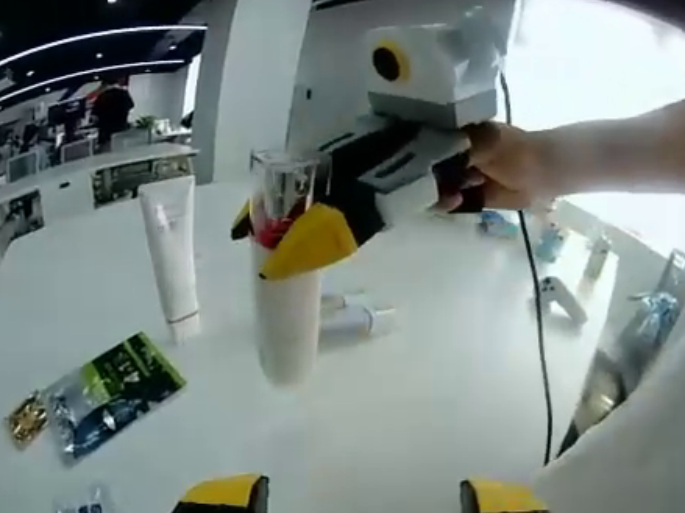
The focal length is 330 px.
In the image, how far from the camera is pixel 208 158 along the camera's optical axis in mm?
2610

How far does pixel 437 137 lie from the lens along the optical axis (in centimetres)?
17.6

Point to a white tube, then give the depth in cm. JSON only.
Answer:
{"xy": [169, 254], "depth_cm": 30.4}

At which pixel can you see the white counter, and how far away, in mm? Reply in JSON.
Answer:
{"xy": [420, 392], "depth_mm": 319}

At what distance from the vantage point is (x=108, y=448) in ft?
0.663

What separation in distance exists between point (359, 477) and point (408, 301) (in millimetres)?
303

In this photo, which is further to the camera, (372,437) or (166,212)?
(166,212)

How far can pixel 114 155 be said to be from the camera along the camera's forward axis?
7.511ft

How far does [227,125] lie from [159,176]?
3.309ft

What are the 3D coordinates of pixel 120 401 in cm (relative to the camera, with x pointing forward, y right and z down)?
(25.1, -22.6, 12.8)

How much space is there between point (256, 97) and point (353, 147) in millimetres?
2803

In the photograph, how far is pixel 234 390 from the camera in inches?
11.52

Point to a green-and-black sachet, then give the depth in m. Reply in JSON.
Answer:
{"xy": [108, 389], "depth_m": 0.261}

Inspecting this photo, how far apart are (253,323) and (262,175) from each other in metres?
0.268

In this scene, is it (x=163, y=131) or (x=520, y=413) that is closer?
(x=520, y=413)

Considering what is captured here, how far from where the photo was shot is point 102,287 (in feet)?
1.416

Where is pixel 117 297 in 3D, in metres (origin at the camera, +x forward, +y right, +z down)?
(0.413, -0.340, 0.041)

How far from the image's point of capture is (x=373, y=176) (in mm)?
169

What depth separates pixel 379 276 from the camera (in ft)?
1.819

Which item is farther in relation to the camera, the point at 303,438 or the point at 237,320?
the point at 237,320

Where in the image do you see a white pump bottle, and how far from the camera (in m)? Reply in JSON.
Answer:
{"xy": [286, 315], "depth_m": 0.193}

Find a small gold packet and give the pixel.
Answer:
[27,418]
